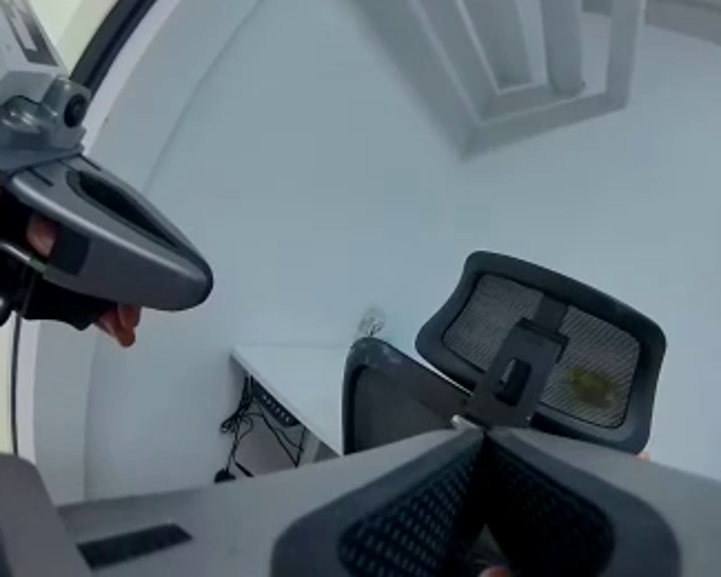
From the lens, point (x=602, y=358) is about 11.8 inches away.
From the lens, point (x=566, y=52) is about 26.7 inches away.
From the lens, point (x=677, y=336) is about 25.3 inches away.
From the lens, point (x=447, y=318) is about 17.9 inches away.
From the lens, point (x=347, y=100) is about 28.2 inches away.
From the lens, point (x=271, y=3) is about 20.0 inches away.
